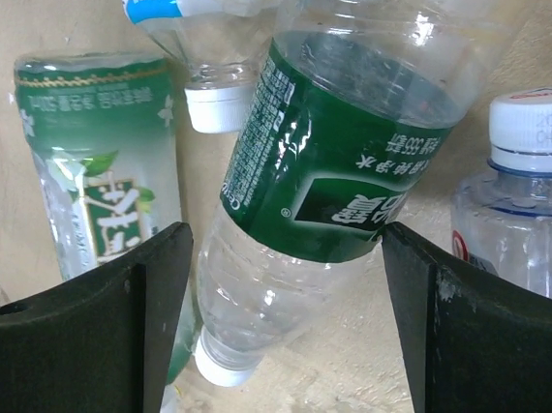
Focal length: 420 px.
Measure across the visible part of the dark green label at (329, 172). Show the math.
Physical span ≈ 5.5 cm
Edges: (243, 130), (400, 208)
Span in the image = sqrt((400 - 243)^2 + (208 - 130)^2) = 175 px
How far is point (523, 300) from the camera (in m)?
0.080
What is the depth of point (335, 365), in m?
0.223
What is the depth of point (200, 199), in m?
0.227
